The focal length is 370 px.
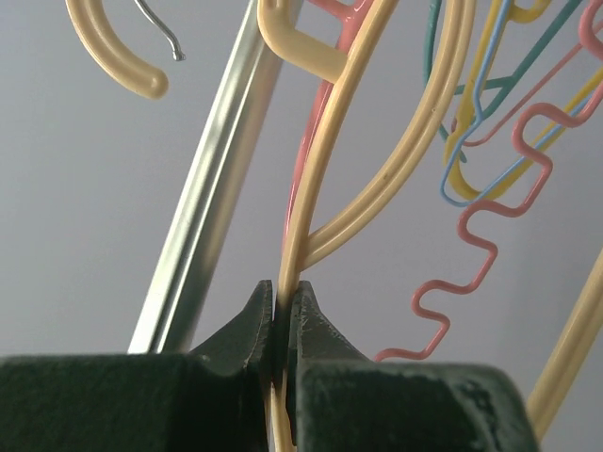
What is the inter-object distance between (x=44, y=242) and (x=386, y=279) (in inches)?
15.49

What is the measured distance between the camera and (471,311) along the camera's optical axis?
45.3 cm

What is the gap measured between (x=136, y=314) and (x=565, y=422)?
1.721 feet

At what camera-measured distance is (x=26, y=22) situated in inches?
17.07

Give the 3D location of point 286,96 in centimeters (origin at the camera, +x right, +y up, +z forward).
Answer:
(-2.5, 17.3, 47.7)

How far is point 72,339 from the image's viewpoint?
38.8 centimetres

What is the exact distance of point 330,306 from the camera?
1.424ft

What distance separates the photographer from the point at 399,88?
500 mm

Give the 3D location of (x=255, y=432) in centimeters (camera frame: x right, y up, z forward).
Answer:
(-0.9, -3.7, 6.7)

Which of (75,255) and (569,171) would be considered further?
(569,171)

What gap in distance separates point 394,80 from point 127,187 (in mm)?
372

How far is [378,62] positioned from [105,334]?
483mm

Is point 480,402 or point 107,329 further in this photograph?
point 107,329

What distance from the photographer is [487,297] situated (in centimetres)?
45.8

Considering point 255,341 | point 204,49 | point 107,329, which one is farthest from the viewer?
point 204,49

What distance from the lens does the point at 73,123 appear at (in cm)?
42.5

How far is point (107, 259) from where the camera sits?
16.04 inches

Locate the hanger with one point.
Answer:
[317,178]
